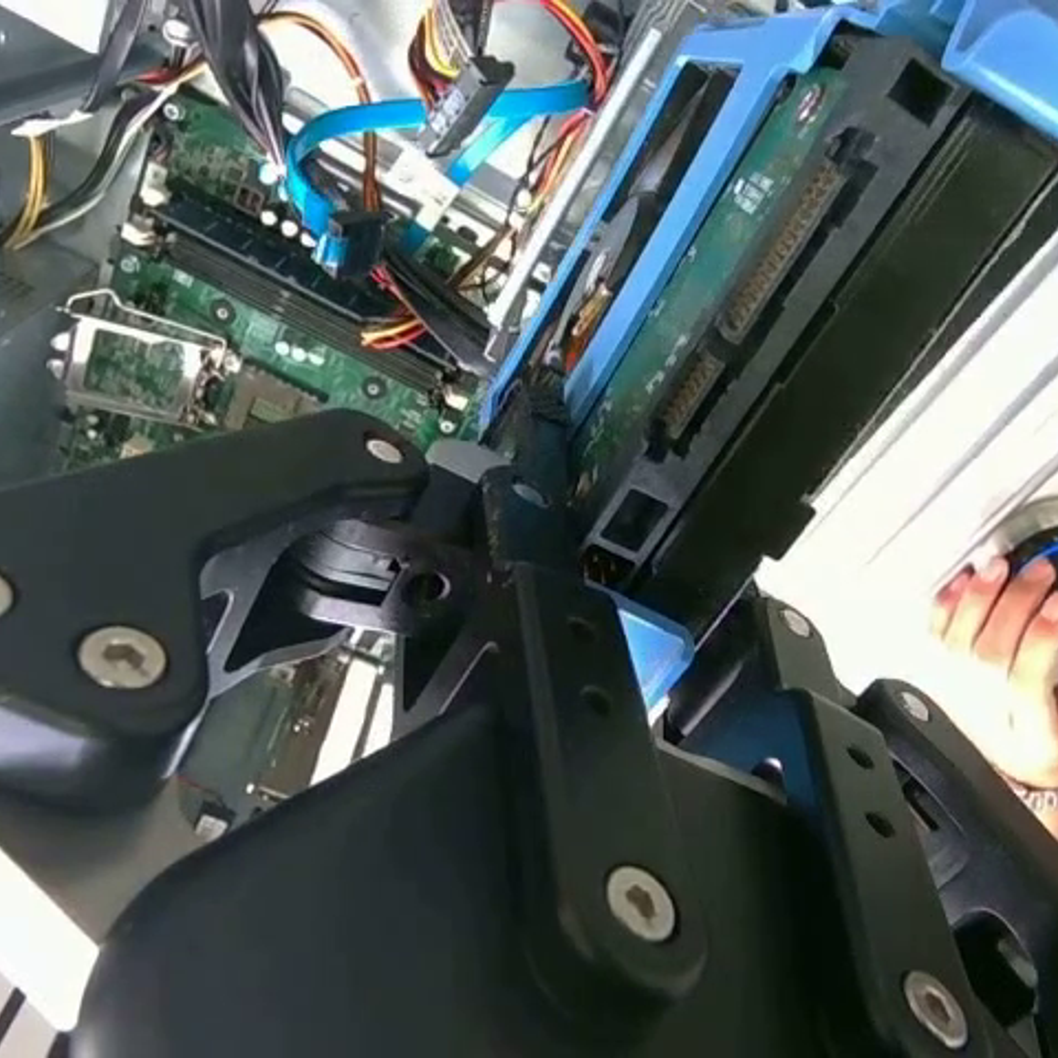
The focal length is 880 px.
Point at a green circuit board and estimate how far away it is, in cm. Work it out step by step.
Pixel: (750, 203)
Edges: (575, 501), (833, 72)
Apparent size = √((833 - 575)² + (501 - 72)²) = 501 px
Physical size ≈ 6.4 cm
Distance from the camera = focal length × physical size / apparent size = 880 × 6.4 / 501 = 11.2 cm
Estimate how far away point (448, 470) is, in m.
0.12
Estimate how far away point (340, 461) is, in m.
0.10
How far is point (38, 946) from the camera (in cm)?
6.0
